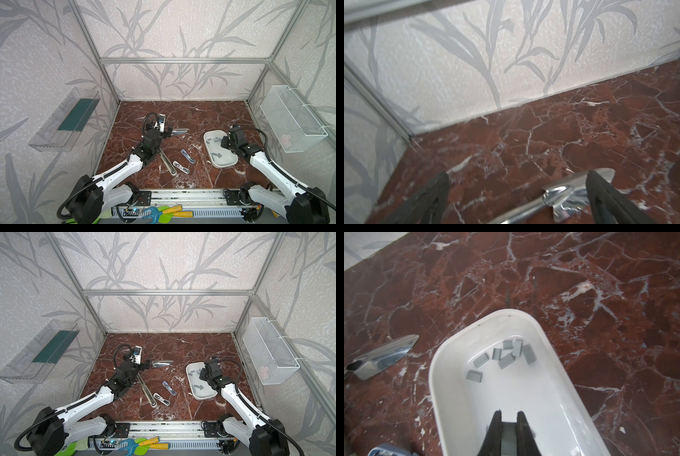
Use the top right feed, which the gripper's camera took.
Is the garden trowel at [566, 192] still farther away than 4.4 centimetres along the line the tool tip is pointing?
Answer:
yes
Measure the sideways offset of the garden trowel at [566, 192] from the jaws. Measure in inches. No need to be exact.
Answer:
4 inches to the right
